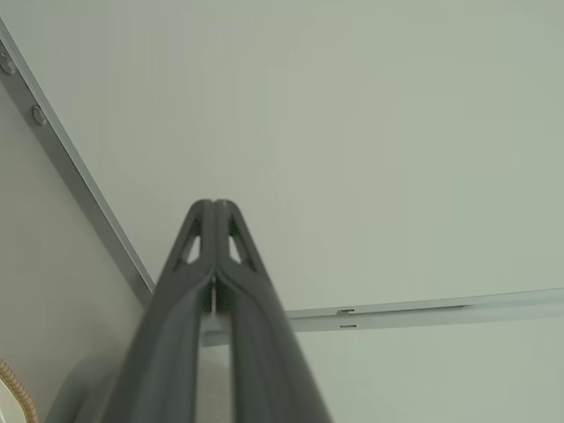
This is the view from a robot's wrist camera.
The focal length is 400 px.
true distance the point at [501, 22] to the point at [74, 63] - 580 millimetres.
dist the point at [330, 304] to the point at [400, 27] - 559 millimetres.
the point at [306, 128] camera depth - 622 millimetres.
